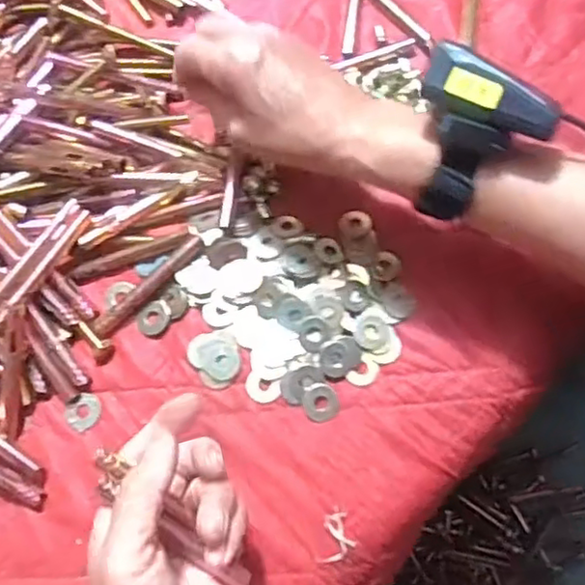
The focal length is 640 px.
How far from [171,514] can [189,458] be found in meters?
0.03

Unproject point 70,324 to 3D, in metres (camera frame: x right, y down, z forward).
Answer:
(-0.136, 0.018, 0.423)

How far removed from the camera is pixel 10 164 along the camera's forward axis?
0.44 metres

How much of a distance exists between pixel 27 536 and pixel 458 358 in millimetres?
272

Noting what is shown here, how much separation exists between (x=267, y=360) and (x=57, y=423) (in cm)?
13.3

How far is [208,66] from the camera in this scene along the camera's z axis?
0.35m

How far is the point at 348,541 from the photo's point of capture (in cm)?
38.0

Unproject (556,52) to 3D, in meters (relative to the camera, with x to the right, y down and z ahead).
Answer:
(0.193, -0.175, 0.433)

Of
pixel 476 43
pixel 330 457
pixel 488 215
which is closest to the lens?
pixel 488 215

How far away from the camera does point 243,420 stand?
0.40 m

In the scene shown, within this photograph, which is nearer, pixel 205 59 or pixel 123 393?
pixel 205 59

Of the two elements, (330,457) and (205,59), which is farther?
(330,457)

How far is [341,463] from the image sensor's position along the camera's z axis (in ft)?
1.29

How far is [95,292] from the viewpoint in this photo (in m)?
0.44

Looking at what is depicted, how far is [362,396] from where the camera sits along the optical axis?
0.40 metres

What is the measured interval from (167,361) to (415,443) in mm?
162

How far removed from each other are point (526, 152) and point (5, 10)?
382 millimetres

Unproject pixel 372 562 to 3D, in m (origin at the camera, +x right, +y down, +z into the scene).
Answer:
(0.049, 0.155, 0.387)

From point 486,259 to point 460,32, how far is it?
0.585ft

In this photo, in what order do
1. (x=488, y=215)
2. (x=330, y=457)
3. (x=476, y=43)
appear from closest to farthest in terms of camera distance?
(x=488, y=215) → (x=330, y=457) → (x=476, y=43)

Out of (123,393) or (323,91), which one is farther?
(123,393)

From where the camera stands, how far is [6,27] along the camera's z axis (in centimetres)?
46.5

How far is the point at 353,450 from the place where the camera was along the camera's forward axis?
0.39m
